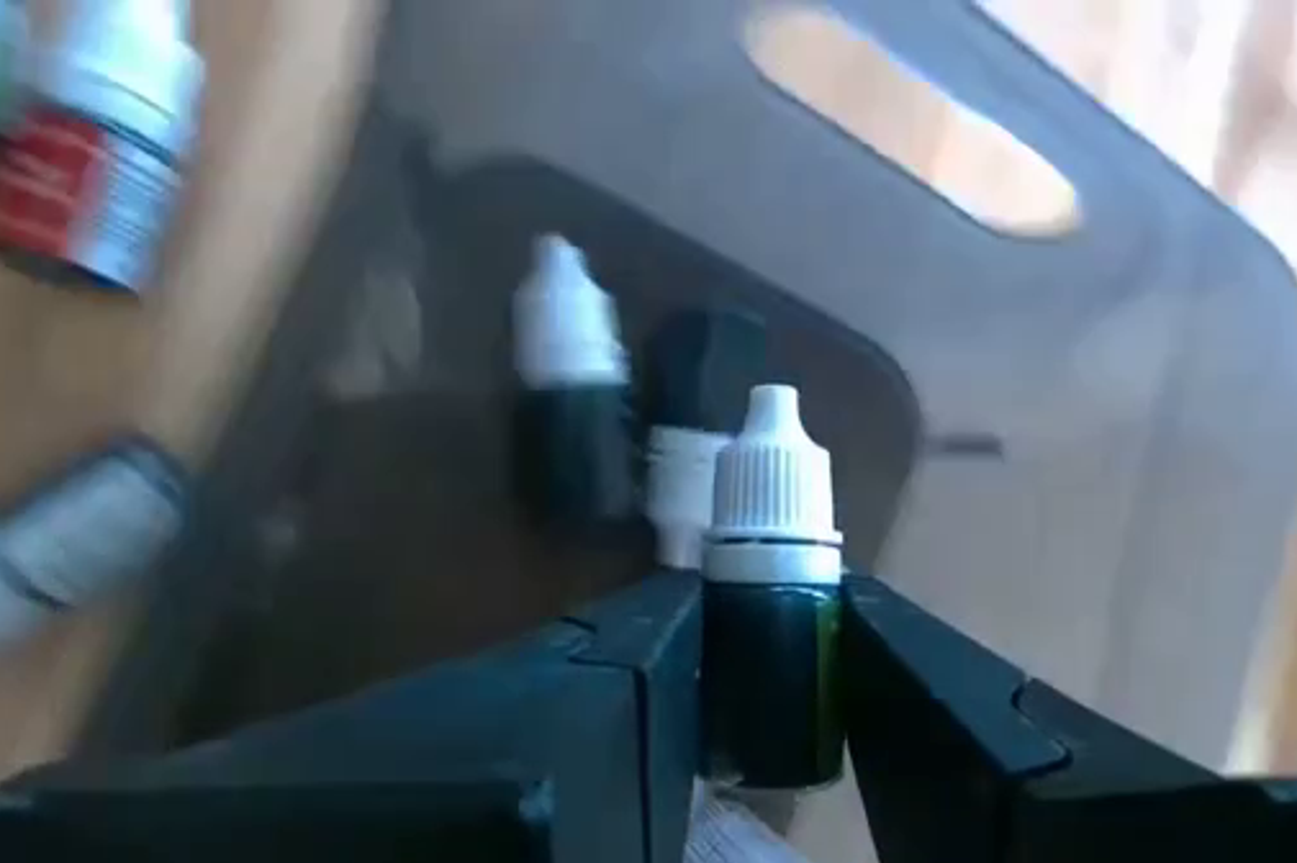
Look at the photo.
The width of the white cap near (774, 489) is 14 mm.
